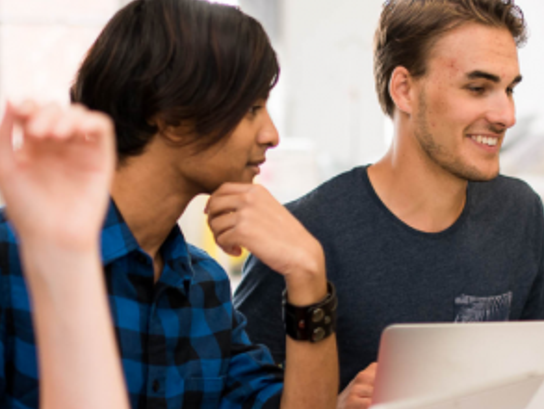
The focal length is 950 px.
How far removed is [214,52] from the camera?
1230mm

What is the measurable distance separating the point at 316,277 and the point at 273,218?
10 centimetres

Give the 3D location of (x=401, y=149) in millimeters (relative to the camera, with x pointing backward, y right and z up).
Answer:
(-1772, 243, 102)

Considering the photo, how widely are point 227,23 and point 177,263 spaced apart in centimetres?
33

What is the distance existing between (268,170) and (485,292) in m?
5.04

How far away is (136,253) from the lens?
1238mm

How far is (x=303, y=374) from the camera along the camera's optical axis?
4.17 ft

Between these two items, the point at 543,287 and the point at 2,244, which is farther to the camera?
the point at 543,287

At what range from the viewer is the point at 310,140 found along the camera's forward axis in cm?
756

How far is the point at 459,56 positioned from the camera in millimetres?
1736

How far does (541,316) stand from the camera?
1.80 m

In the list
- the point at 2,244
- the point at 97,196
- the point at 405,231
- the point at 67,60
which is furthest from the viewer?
the point at 67,60

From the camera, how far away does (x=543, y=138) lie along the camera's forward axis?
22.9 feet

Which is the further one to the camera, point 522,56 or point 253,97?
point 522,56

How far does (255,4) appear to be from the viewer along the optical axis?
7188 millimetres

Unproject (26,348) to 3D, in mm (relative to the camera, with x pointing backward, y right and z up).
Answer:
(-1157, -299, -176)

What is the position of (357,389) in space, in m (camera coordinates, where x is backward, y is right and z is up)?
(-1.35, 0.12, -0.26)

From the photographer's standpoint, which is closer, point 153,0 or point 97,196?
point 97,196

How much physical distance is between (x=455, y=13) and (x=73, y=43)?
17.1 ft

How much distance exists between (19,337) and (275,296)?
559mm

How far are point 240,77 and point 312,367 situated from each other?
40 cm

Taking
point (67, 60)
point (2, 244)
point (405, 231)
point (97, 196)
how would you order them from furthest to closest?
1. point (67, 60)
2. point (405, 231)
3. point (2, 244)
4. point (97, 196)

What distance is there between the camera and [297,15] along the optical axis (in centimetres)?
741
